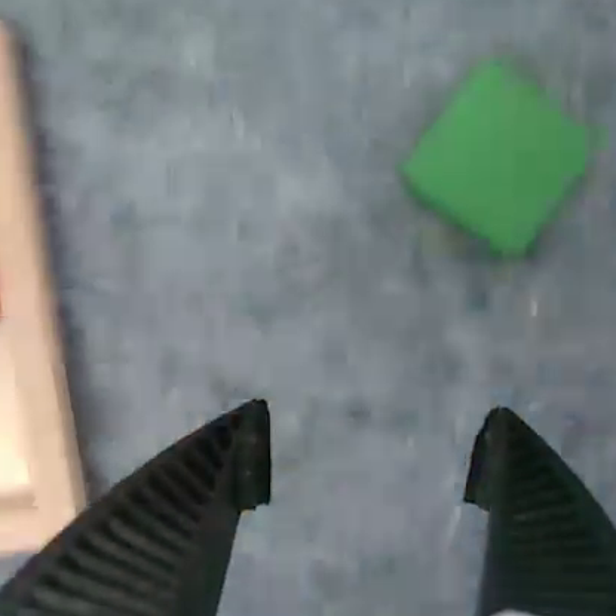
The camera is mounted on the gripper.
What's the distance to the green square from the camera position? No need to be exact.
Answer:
6 inches
